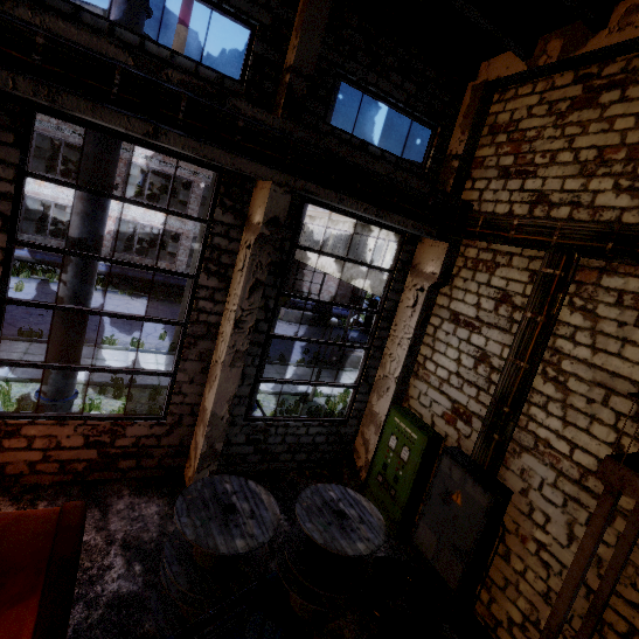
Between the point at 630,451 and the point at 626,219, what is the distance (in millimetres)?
3501

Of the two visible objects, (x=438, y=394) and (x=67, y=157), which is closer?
(x=438, y=394)

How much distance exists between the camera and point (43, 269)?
21461 mm

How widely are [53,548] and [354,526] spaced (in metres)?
4.20

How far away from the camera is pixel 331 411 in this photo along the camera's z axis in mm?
13698

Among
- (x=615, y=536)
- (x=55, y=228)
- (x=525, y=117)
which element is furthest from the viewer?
(x=55, y=228)

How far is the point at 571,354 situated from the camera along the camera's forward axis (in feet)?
20.1

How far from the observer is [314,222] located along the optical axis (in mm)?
23377

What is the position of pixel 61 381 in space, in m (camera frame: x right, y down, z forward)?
(-5.15, 1.21, 7.71)

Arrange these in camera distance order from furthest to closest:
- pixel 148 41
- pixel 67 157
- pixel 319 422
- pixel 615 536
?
pixel 67 157, pixel 319 422, pixel 148 41, pixel 615 536

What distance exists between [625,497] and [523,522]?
1753 mm

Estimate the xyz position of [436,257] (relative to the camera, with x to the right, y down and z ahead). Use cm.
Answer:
(273, -146, 857)

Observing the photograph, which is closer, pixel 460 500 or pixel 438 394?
pixel 460 500

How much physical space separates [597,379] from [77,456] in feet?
30.1

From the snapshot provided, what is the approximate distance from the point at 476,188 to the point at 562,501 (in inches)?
250

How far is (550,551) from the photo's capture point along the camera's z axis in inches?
240

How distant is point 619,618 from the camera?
523cm

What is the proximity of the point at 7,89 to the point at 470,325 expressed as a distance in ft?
27.8

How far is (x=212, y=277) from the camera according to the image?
288 inches

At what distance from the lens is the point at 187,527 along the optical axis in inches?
212

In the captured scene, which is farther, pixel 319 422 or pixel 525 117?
pixel 319 422

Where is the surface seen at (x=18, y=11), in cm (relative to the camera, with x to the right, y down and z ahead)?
(-360, -370, 440)

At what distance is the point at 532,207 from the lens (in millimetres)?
7063
